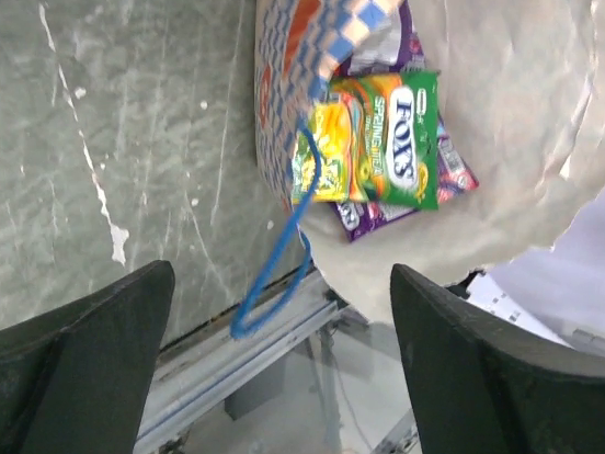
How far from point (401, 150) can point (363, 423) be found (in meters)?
0.876

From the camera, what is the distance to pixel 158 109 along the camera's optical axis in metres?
0.377

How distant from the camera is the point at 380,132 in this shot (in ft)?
1.278

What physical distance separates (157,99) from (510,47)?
30.6 centimetres

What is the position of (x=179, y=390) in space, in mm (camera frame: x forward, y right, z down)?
(463, -133, 177)

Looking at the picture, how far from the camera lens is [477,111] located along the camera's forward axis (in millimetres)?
402

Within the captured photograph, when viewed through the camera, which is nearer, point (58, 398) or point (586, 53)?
point (58, 398)

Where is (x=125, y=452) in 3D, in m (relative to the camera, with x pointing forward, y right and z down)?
(0.111, -0.046, 0.059)

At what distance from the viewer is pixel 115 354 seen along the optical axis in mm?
105

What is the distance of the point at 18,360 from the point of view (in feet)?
0.227

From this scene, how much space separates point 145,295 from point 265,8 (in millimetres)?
298

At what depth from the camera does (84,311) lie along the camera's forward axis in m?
0.096

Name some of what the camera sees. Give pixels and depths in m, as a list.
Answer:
- green-yellow packet (387, 139): 0.391 m

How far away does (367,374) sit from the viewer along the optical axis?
4.258 feet

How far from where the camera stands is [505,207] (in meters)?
0.390

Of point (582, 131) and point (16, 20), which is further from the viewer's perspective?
point (582, 131)

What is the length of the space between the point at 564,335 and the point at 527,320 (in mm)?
394

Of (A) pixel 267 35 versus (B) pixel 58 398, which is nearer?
(B) pixel 58 398
